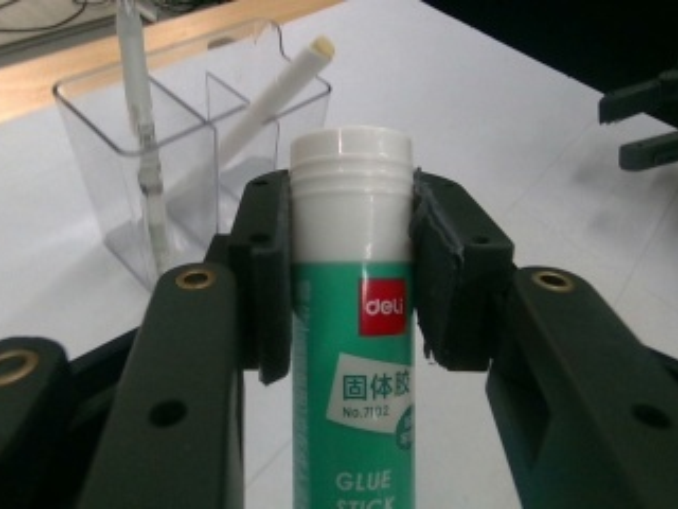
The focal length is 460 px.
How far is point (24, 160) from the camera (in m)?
0.30
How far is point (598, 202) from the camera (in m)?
0.37
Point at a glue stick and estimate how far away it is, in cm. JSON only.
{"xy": [352, 319], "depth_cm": 9.4}
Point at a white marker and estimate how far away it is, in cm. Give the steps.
Pixel: (278, 100)
Edges: (218, 156), (330, 40)
Span in the image = sqrt((330 - 218)**2 + (156 - 40)**2) = 161 px
Real span ~ 7.2 cm
Depth = focal length * real span / span in the image = 460 * 7.2 / 161 = 20.6 cm
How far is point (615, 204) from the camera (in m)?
0.37
